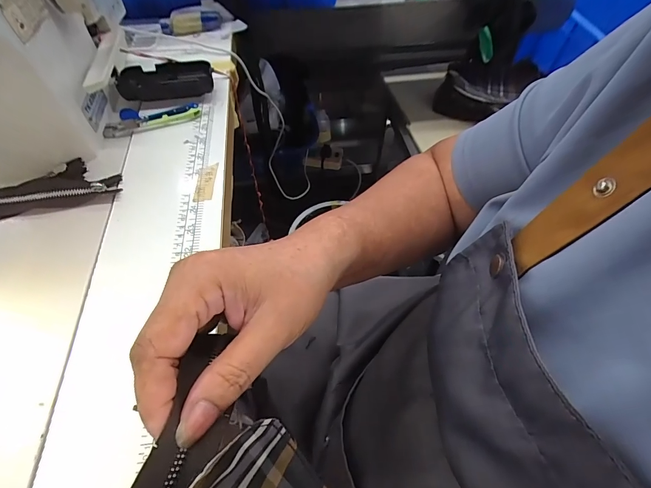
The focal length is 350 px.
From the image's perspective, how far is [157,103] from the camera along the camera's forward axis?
1.425ft

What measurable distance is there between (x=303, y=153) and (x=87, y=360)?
815mm

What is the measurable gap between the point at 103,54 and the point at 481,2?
0.641 meters

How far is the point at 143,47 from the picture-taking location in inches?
20.09

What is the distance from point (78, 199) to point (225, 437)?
29.2cm

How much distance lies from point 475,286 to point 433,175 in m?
0.126

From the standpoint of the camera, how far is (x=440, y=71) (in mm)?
980

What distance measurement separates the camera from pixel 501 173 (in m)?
0.269

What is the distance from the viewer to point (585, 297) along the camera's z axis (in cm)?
17.7

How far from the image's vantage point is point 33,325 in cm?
27.0

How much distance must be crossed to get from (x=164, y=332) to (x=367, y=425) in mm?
229

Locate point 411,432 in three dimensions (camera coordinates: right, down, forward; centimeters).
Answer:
(6.8, 14.8, 27.4)

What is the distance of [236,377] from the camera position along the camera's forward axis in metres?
0.162

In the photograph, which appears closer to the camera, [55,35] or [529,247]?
[529,247]

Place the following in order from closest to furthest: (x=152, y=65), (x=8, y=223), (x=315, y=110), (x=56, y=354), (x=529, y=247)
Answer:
1. (x=529, y=247)
2. (x=56, y=354)
3. (x=8, y=223)
4. (x=152, y=65)
5. (x=315, y=110)

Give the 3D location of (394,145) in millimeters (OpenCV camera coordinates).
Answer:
(203, -289, 1030)

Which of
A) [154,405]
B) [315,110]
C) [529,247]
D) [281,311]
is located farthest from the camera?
[315,110]

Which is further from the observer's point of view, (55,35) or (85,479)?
(55,35)

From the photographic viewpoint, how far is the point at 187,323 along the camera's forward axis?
0.154m

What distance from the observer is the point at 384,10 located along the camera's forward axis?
66.2 centimetres

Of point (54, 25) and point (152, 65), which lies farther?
point (152, 65)

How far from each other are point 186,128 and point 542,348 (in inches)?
15.81

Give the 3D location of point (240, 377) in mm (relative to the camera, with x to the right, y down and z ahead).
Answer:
(-40, 62, 163)
